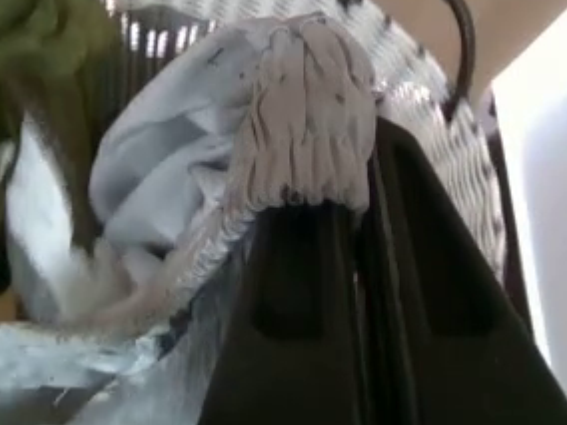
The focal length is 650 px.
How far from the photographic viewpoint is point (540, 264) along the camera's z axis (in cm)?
89.7

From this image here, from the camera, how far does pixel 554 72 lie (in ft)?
2.936

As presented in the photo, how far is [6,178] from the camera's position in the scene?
1.243 feet

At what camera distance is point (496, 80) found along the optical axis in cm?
100.8

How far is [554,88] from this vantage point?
2.932 ft

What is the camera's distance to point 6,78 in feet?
1.098

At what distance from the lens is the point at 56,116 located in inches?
13.86

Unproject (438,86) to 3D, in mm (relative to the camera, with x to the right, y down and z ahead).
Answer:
(119, -97, 488)

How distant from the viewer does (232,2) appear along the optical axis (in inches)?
22.27

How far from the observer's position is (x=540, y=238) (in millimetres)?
901
